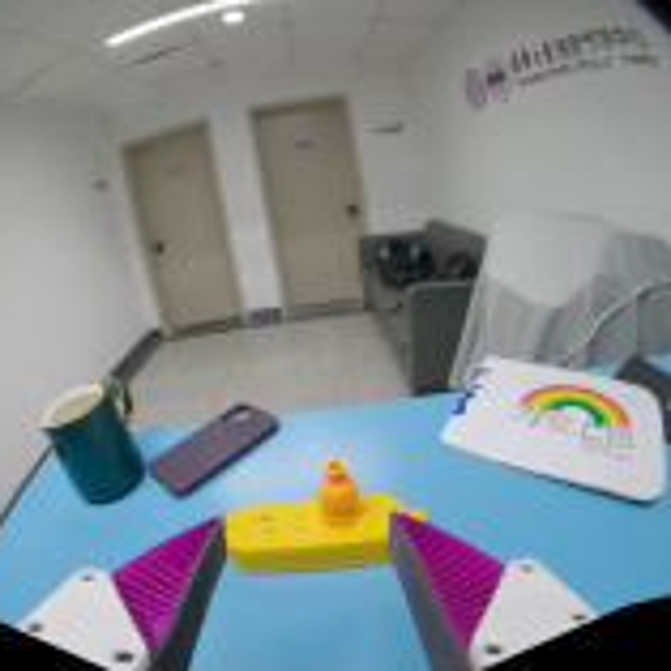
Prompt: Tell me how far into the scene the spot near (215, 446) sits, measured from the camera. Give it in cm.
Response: Around 41.1cm.

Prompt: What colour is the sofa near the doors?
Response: The sofa is grey.

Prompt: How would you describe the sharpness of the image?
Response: The image is somewhat soft and lacks fine detail.

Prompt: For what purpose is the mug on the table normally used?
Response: Holding drinks

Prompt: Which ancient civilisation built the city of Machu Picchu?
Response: The Inca civilisation

